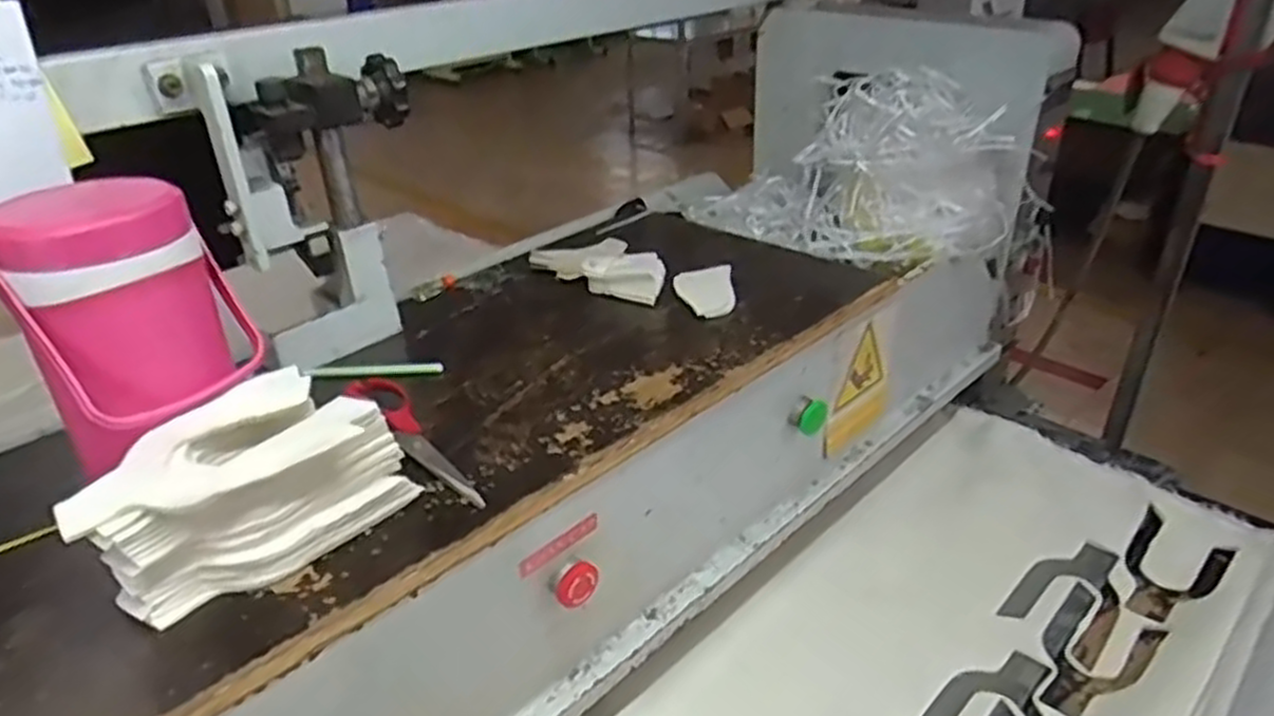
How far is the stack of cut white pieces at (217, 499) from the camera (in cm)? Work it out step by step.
Endpoints: (100, 561), (379, 408)
Real span ≈ 22.3 cm
Span in the image = √((379 - 100)² + (561 - 408)²) = 318 px
Focal length ≈ 810 px
Depth = focal length · real span / span in the image = 810 · 22.3 / 318 = 56.8 cm
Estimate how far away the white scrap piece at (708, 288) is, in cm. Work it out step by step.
Endpoints: (675, 292), (732, 281)
Real span ≈ 6.3 cm
Span in the image = √((732 - 675)² + (292 - 281)²) = 58 px
Depth = focal length · real span / span in the image = 810 · 6.3 / 58 = 88.0 cm
